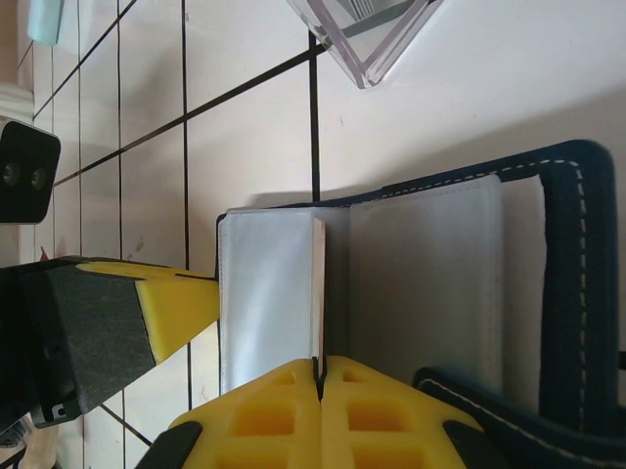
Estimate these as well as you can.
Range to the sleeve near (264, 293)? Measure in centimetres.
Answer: 14.2 cm.
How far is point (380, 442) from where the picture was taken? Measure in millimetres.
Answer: 58 mm.
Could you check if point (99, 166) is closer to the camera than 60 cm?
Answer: Yep.
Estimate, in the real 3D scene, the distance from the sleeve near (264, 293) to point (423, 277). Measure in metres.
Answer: 0.061 m.
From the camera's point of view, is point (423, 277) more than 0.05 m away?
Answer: Yep.
